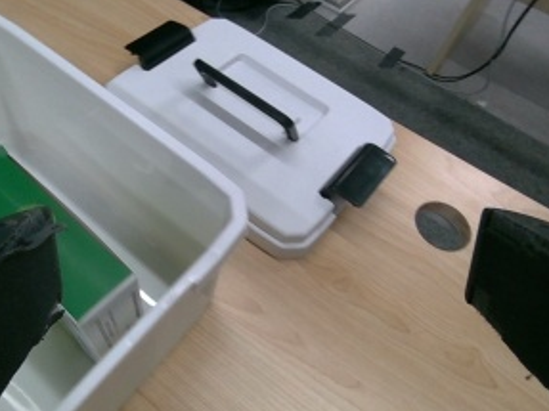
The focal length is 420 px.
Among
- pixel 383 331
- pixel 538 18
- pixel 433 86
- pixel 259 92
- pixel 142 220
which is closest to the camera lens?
pixel 142 220

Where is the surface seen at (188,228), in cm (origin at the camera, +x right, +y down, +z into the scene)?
(-5.4, 1.4, 25.5)

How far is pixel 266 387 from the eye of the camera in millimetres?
282

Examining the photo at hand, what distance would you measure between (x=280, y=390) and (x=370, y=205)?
0.174 meters

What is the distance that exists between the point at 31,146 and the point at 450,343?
0.361 m

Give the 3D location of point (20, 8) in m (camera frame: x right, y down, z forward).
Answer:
(-0.288, -0.224, 0.436)

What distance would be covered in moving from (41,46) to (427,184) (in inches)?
13.15

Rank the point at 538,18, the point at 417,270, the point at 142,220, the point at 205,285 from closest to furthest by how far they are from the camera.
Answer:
the point at 205,285 → the point at 142,220 → the point at 417,270 → the point at 538,18

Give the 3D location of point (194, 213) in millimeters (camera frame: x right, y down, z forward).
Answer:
(-48, 4, 242)

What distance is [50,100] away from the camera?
0.852ft

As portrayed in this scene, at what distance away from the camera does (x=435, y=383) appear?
12.01 inches

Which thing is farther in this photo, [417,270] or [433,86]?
[433,86]

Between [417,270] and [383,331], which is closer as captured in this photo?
[383,331]

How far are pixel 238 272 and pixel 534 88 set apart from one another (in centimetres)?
155.6

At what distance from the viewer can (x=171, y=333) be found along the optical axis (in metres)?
0.242

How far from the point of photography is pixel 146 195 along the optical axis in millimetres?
262

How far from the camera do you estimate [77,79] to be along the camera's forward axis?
0.744ft

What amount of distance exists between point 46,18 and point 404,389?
0.499 metres

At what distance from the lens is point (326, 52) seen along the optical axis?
55.87 inches

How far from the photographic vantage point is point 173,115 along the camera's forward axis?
35.3 cm

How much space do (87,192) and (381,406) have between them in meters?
0.259

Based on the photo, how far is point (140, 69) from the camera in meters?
0.376

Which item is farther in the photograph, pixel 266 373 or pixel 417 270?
pixel 417 270
